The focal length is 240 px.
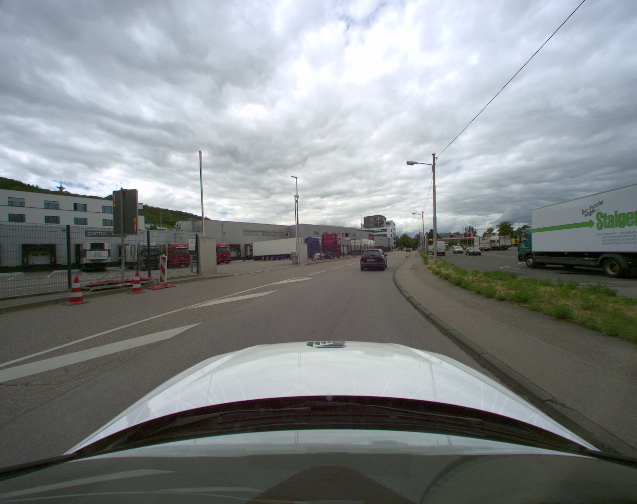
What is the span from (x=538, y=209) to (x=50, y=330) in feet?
69.0

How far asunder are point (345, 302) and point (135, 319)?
5097 mm

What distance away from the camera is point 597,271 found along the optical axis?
12.1m

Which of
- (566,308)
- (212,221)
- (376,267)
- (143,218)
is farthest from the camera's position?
(143,218)

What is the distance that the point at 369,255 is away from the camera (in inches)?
685

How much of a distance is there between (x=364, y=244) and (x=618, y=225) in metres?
50.6

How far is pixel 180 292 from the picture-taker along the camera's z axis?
8.38 m

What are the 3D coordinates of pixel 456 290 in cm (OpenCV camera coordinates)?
(437, 127, 778)

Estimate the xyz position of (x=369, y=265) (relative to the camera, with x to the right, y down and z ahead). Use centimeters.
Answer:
(332, 103, 1723)

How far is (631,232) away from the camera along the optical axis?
30.4ft

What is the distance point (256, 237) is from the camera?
2614 inches

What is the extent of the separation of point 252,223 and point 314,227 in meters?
19.1

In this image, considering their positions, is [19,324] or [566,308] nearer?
[566,308]

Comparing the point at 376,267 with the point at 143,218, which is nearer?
the point at 376,267

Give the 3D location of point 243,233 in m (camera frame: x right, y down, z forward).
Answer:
(-21.14, -4.59, 63.47)

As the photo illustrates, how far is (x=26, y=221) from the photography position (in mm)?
55676

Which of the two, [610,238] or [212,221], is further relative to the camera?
[212,221]

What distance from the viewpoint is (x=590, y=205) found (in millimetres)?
10984

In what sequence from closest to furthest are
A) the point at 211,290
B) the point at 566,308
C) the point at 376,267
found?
the point at 566,308, the point at 211,290, the point at 376,267

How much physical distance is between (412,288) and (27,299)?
11.3 meters

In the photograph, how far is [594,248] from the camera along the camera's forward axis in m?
10.8

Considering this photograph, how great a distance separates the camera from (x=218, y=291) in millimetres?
8856

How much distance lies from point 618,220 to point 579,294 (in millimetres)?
7698
